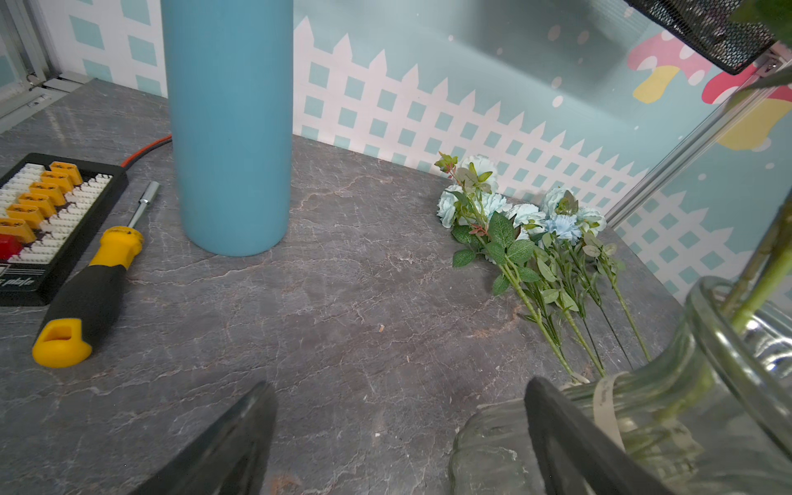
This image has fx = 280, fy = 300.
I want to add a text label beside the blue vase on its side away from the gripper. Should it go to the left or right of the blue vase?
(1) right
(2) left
2
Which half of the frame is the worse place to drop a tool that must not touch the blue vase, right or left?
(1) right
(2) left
2
